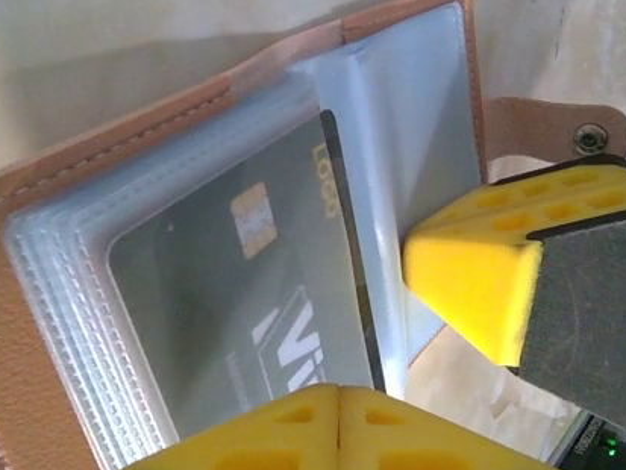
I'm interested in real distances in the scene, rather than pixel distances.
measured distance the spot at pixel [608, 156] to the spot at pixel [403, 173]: 2.6 in.
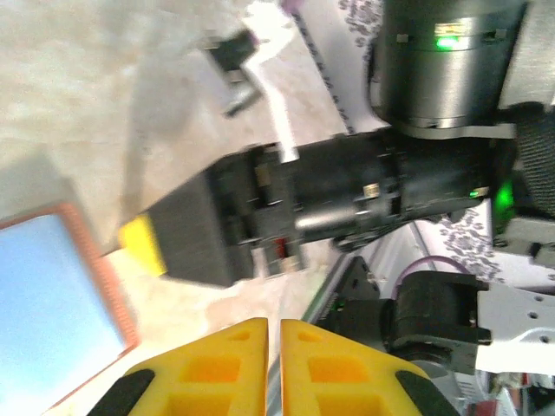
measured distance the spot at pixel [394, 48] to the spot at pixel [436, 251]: 22.7 in.
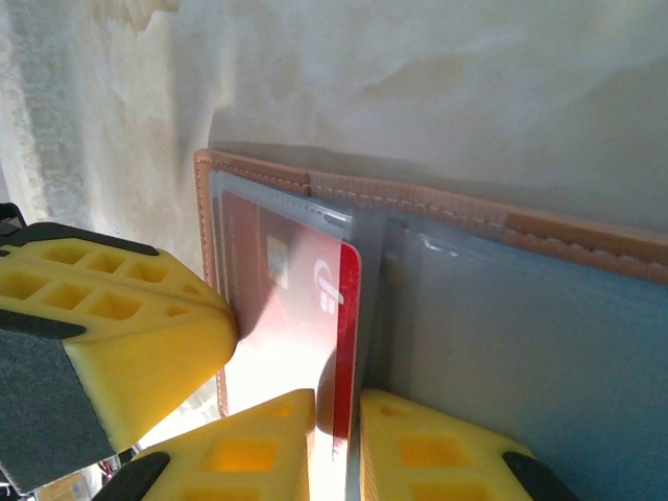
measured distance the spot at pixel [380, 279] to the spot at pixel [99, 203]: 8.2 in.
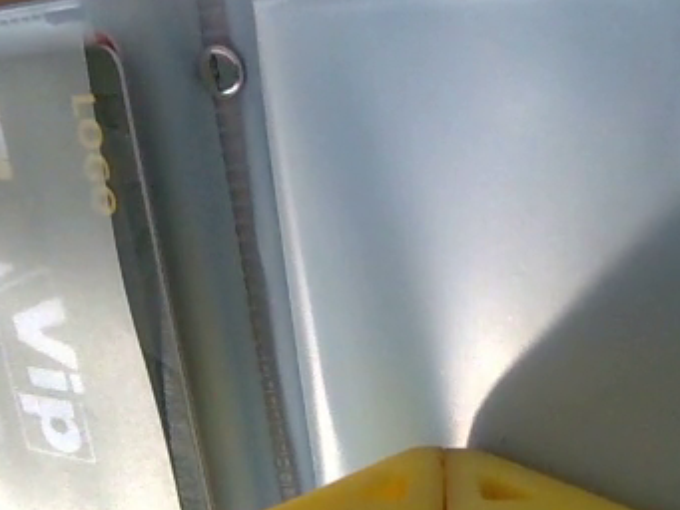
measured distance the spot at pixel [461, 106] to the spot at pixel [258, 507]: 2.7 in.
